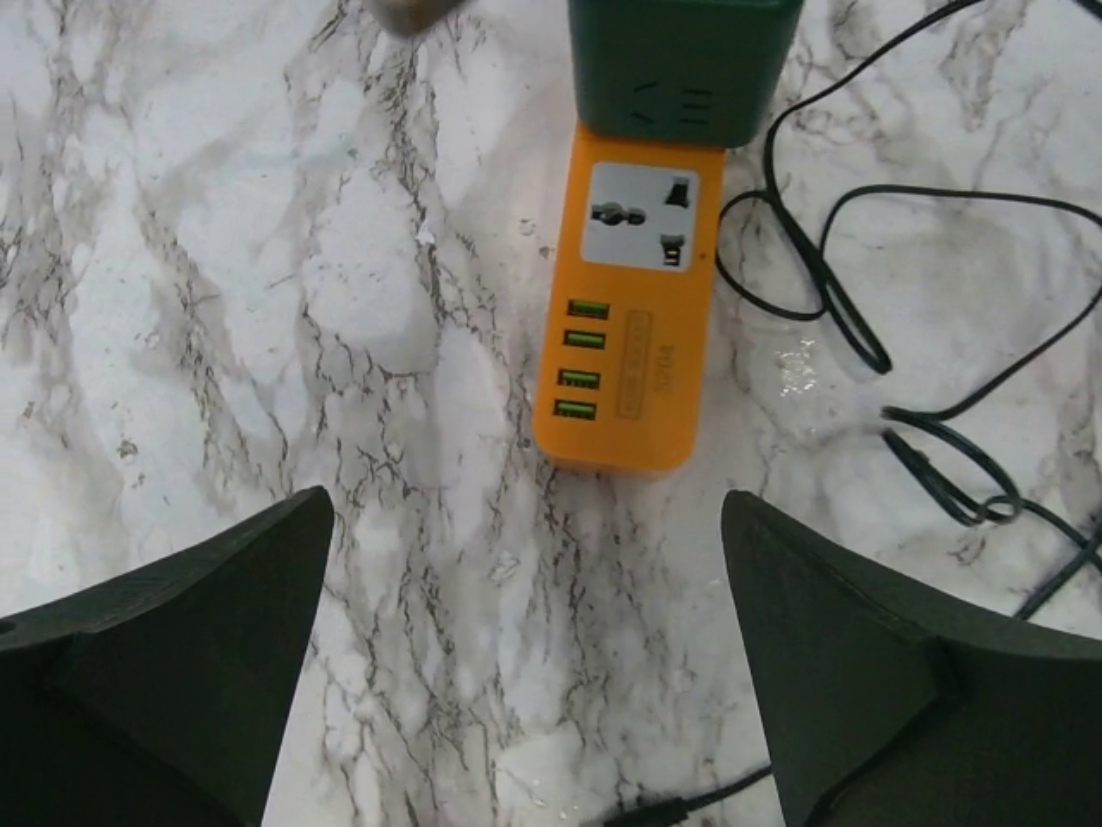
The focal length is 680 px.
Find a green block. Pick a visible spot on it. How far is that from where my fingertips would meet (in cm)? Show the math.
Where the fingertips would meet: pixel (526, 507), depth: about 14.9 cm
Green block: pixel (686, 59), depth: about 17.3 cm
Ahead = object depth - fingertip depth = 17.3 - 14.9 = 2.4 cm
Right of the fingertips: about 4.0 cm
Down from the fingertips: about -11.2 cm
Straight-line distance = sqrt(ahead^2 + right^2 + down^2) = sqrt(2.4^2 + 4.0^2 + (-11.2)^2) = 12.1 cm
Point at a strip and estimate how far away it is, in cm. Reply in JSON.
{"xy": [629, 319], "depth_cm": 20.6}
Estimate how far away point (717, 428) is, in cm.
23.0
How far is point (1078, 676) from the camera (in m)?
0.048
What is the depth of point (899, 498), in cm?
22.2
